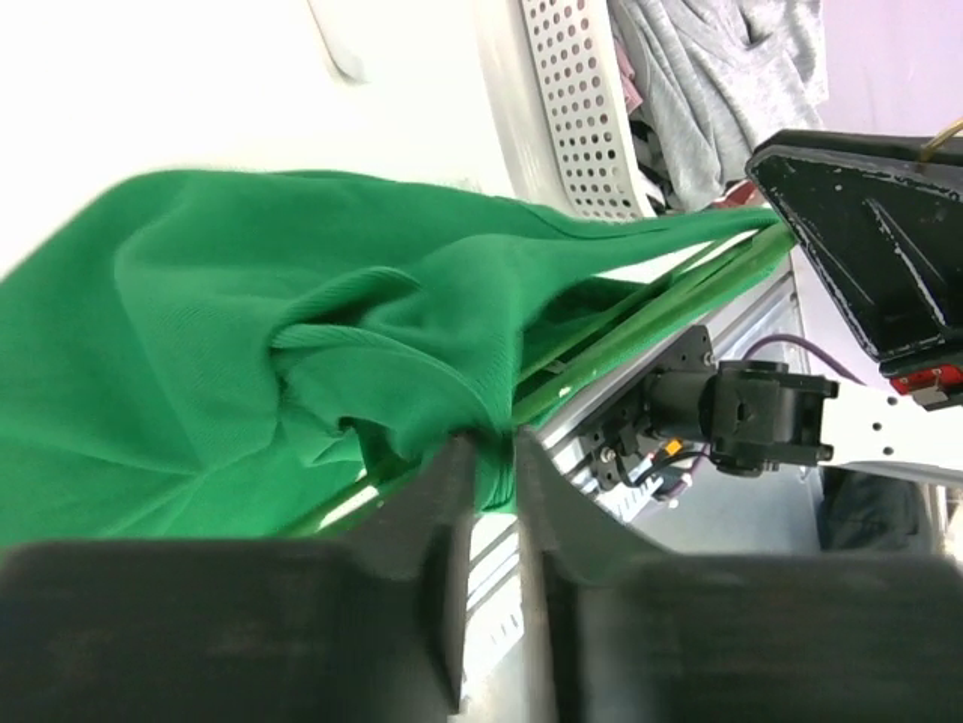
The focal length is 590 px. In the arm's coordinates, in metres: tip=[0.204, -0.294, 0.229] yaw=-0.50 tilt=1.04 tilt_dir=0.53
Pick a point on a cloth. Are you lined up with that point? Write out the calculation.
Cloth: pixel (221, 339)
Spot straight below the gripper: (492, 438)
Offset right in the image: about -0.033 m
Offset up in the image: about 0.027 m
Image right, in the arm's axes = (cos(yaw), sin(yaw)) = (cos(-0.50), sin(-0.50)) = (0.878, -0.479)
Image up, in the arm's axes = (-sin(yaw), cos(yaw)) = (0.479, 0.878)
Move = offset right * image right + offset up * image up = -0.033 * (0.878, -0.479) + 0.027 * (0.479, 0.878) = (-0.016, 0.040) m
Target = tip + move = (0.204, -0.294) + (-0.016, 0.040) = (0.188, -0.254) m
Distance to move = sqrt((-0.016)^2 + 0.040^2) = 0.043 m
Lined up (within 0.02 m)? 0.043 >= 0.02, so no
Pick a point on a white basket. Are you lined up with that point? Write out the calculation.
White basket: pixel (569, 30)
Spot straight below the gripper: (492, 438)
Offset right in the image: about 0.195 m
Offset up in the image: about 0.225 m
Image right, in the arm's axes = (cos(yaw), sin(yaw)) = (cos(-0.50), sin(-0.50)) = (0.878, -0.479)
Image up, in the arm's axes = (-sin(yaw), cos(yaw)) = (0.479, 0.878)
Move = offset right * image right + offset up * image up = 0.195 * (0.878, -0.479) + 0.225 * (0.479, 0.878) = (0.279, 0.104) m
Target = tip + move = (0.204, -0.294) + (0.279, 0.104) = (0.483, -0.190) m
Distance to move = sqrt(0.279^2 + 0.104^2) = 0.298 m
Lined up (within 0.02 m)? 0.298 >= 0.02, so no
